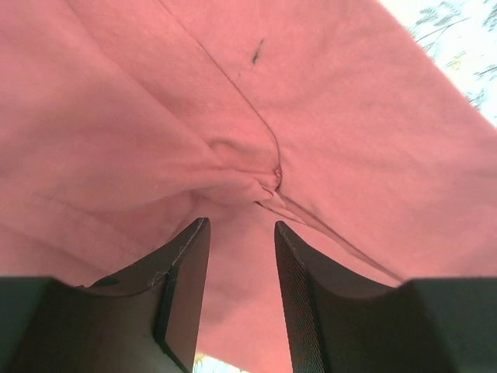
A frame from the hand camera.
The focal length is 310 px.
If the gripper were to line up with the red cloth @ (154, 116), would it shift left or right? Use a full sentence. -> Aligning the TCP with the red cloth @ (154, 116) requires a shift to the left.
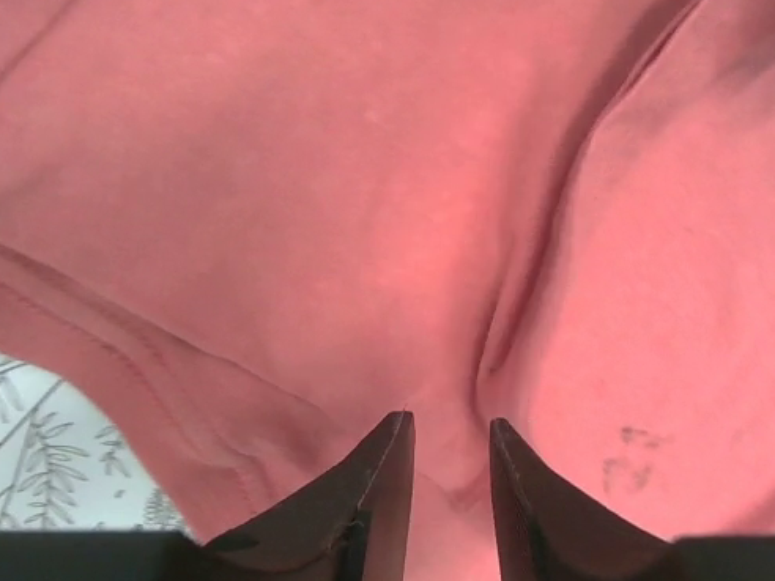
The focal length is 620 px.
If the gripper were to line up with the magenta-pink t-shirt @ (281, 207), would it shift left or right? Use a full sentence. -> Aligning the TCP with the magenta-pink t-shirt @ (281, 207) requires a shift to the left.
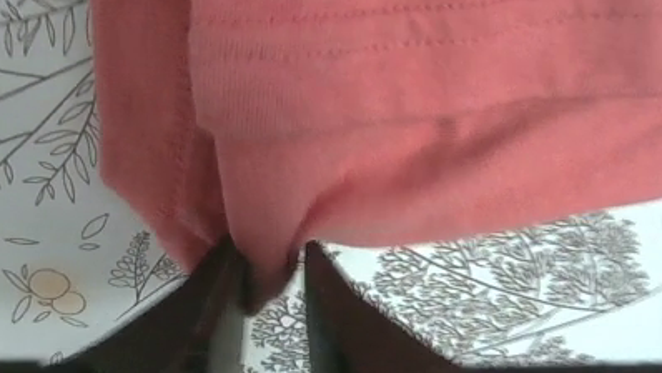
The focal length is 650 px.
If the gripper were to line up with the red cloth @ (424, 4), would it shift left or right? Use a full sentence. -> Aligning the TCP with the red cloth @ (424, 4) requires a shift to the right.
